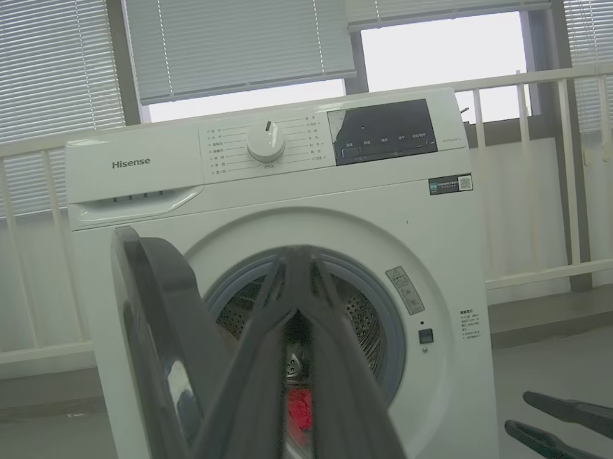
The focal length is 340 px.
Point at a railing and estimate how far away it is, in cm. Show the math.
Position in the image: (540, 271)
Opposite edges: (594, 66), (611, 269)
Span in the image = √((611 - 594)² + (269 - 66)²) = 204 px
Actual span ≈ 86.7 cm
Depth = focal length · actual span / span in the image = 340 · 86.7 / 204 = 144.5 cm
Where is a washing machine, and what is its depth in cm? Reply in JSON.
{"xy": [335, 175], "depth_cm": 50.8}
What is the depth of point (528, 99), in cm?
141.5
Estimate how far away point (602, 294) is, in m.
1.454
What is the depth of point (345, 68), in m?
1.405
